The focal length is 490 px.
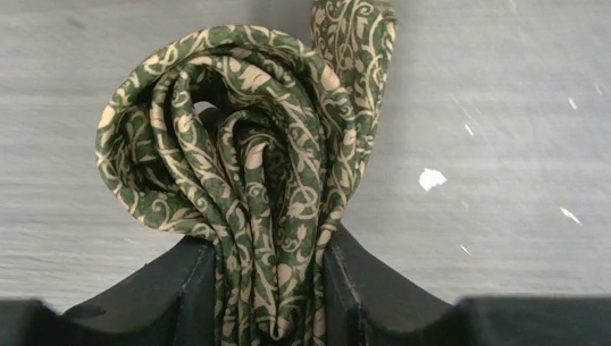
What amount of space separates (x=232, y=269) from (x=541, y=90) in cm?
16.9

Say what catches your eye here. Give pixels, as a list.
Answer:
- rolled olive-gold tie (258, 157)

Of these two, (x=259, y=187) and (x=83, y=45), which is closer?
(x=259, y=187)

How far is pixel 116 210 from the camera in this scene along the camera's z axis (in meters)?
0.233

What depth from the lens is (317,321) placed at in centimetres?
11.0

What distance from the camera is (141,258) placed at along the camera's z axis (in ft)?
0.781

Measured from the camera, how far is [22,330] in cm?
3.2

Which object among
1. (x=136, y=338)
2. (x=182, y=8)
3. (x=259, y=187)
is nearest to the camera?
(x=136, y=338)

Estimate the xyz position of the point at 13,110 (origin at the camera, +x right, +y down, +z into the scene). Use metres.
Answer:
(-0.139, -0.030, 0.224)

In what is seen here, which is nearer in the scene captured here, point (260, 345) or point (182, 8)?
point (260, 345)

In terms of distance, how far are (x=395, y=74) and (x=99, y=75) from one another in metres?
0.134

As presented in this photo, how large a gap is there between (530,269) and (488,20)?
115 millimetres

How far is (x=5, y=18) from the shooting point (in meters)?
0.215

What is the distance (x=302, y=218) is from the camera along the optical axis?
10.7 centimetres

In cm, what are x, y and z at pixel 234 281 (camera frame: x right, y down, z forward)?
(-1.6, 2.4, 10.9)

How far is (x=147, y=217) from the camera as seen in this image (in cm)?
10.9

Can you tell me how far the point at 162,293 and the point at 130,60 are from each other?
0.162 metres

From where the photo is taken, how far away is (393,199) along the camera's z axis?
22.8 cm
